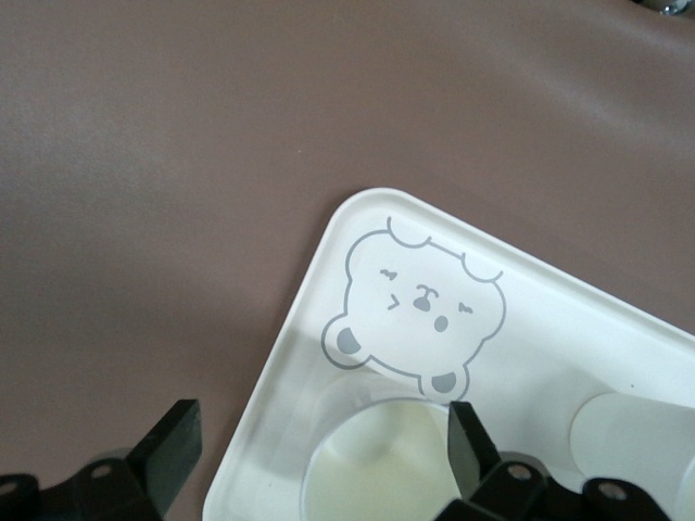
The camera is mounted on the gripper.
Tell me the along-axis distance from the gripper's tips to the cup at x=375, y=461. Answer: The forward offset of the cup at x=375, y=461 from the gripper's fingertips along the gripper's pointing direction is 6 cm.
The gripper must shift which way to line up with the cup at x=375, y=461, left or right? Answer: Relative to the end effector, the cup at x=375, y=461 falls on the right.
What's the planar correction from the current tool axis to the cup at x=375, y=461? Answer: In the end effector's frame, pointing the fingers straight at the cup at x=375, y=461 calls for a shift of 2 cm right and 5 cm down.
